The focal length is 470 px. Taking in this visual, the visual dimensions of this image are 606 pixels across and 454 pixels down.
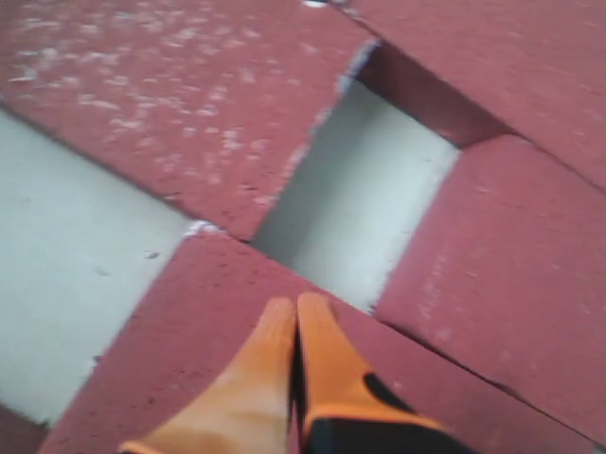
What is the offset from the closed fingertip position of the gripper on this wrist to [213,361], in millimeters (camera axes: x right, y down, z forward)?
(-38, 36, 84)

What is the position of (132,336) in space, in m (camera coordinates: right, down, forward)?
(-0.072, 0.055, 0.199)

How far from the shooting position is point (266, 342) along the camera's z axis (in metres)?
0.090

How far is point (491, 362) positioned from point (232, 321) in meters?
0.128

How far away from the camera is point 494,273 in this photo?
23.4 cm

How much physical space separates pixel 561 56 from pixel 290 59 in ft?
0.479

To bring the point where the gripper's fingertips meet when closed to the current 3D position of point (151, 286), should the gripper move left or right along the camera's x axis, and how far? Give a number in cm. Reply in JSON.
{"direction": "left", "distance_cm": 6.5}

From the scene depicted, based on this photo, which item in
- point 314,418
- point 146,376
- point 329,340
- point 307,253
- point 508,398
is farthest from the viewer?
point 307,253

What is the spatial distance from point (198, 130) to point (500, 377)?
7.37 inches

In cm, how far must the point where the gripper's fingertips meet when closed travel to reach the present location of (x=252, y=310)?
9.3

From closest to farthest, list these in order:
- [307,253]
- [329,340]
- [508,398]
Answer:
[329,340] < [508,398] < [307,253]

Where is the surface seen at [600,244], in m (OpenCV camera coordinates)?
(0.156, 0.020, 0.246)

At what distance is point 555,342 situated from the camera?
0.776 feet

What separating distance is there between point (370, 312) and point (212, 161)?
0.420 ft

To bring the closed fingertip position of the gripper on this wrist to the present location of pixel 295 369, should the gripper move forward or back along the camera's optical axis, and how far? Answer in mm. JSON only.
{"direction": "back", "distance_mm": 22}

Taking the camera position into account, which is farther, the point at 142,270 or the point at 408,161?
the point at 408,161

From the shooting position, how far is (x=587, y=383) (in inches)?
9.37

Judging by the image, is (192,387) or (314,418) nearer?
(314,418)

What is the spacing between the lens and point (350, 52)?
230 mm

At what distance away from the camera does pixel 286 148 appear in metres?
0.220

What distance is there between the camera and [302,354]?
9.3cm

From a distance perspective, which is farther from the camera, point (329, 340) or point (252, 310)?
point (252, 310)

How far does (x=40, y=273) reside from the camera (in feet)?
0.781

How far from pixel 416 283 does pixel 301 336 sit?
0.501 feet

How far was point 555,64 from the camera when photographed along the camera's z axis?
25.0 cm

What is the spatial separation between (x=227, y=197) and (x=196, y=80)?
0.182 feet

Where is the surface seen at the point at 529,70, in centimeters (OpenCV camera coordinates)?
(11.9, -7.1, 24.7)
